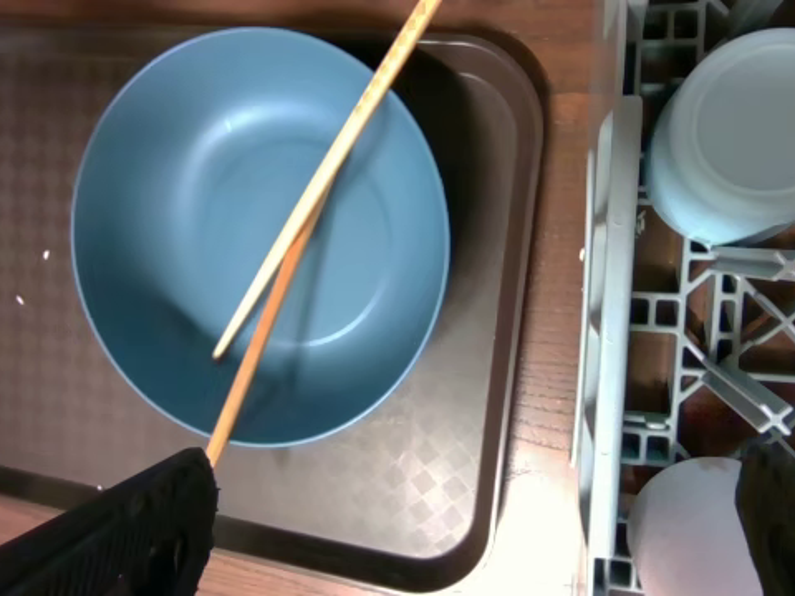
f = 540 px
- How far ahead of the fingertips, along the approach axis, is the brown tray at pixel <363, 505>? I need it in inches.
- Around 6.3 inches forward.
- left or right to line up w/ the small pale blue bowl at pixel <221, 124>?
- Hmm, left.
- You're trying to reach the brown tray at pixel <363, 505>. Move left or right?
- Hmm, left.
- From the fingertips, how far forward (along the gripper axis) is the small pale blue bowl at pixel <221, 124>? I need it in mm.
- Estimated 226 millimetres.
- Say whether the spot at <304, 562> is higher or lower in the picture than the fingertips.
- In the picture, the spot at <304, 562> appears lower than the fingertips.
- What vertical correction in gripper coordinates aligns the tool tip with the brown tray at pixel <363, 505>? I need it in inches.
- It's 6.6 inches down.
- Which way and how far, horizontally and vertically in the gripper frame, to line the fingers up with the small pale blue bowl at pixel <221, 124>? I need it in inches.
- It's 5.2 inches left and 1.4 inches up.
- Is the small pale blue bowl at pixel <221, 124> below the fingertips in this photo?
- No.
